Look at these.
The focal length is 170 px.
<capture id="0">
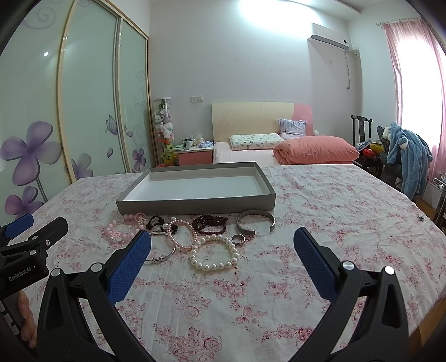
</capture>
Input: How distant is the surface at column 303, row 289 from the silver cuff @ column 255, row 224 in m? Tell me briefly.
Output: About 0.144m, straight-line.
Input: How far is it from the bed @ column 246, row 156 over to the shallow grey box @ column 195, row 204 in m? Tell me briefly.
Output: About 1.482m apart.
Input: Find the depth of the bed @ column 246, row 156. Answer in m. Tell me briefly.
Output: Somewhere near 1.730m.
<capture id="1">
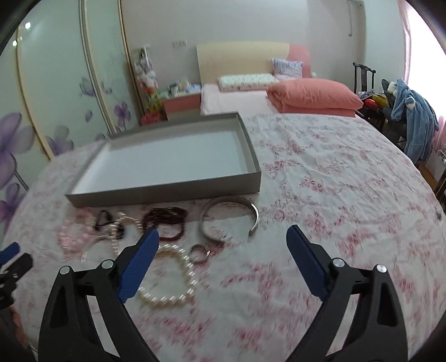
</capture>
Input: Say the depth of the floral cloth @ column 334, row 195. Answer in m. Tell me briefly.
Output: I'd estimate 0.198m.
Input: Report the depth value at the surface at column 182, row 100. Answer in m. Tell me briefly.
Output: Somewhere near 1.761m.
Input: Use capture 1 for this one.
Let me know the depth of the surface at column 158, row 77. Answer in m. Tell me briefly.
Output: 1.818m, roughly.
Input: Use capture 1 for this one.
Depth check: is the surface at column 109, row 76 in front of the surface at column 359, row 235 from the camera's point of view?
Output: No.
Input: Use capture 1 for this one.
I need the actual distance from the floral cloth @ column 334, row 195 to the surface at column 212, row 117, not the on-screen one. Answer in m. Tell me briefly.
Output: About 0.277m.
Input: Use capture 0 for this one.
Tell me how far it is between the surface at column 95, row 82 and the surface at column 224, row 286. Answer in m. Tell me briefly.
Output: Estimated: 1.628m.
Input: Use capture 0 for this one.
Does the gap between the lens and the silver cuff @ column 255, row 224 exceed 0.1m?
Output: Yes.
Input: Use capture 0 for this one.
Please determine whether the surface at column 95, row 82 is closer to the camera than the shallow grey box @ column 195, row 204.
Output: No.
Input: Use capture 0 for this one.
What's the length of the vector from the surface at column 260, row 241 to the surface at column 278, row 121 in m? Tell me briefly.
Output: Estimated: 2.274m.
